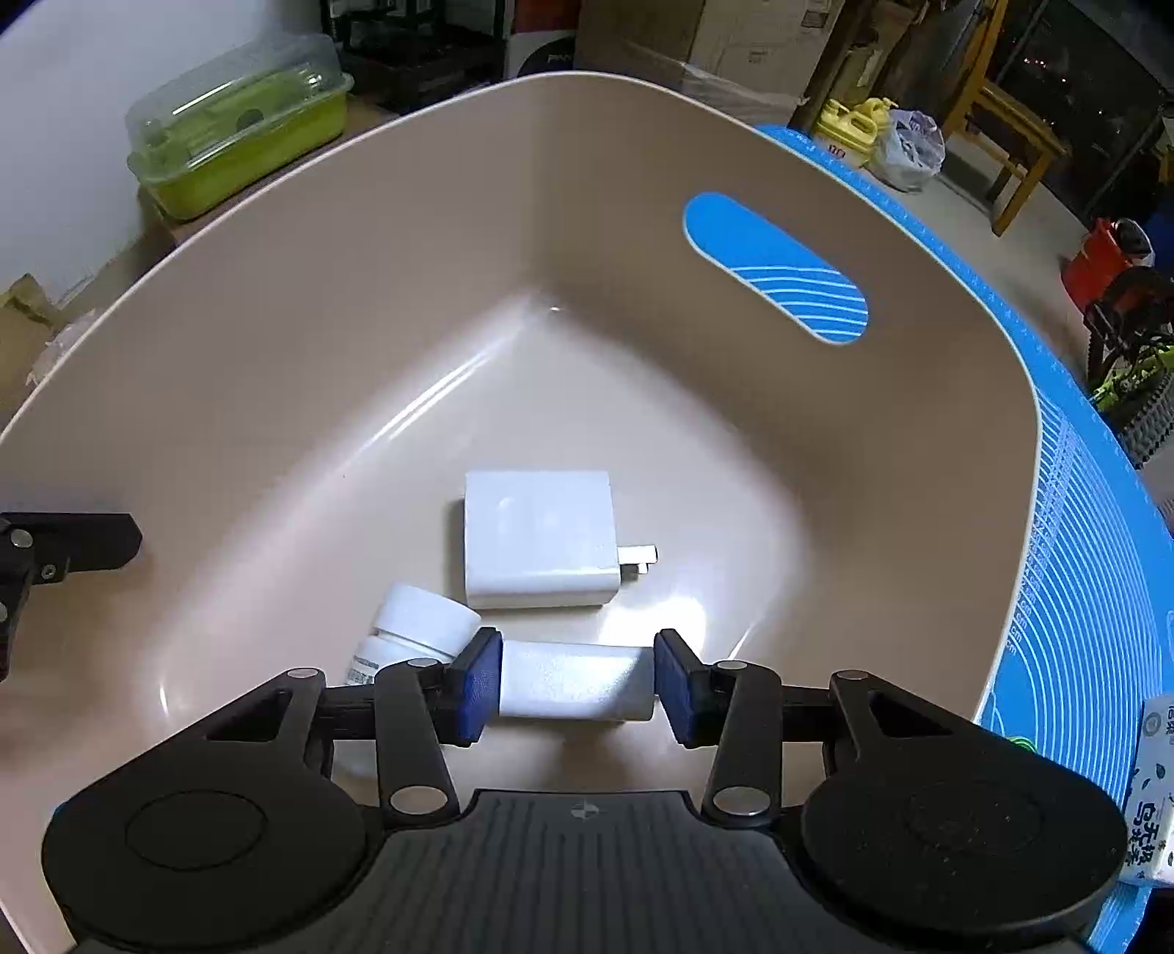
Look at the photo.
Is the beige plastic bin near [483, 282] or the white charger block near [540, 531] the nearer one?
the white charger block
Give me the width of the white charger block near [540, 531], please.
4.9 centimetres
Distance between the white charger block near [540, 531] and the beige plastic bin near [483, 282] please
11.3 centimetres
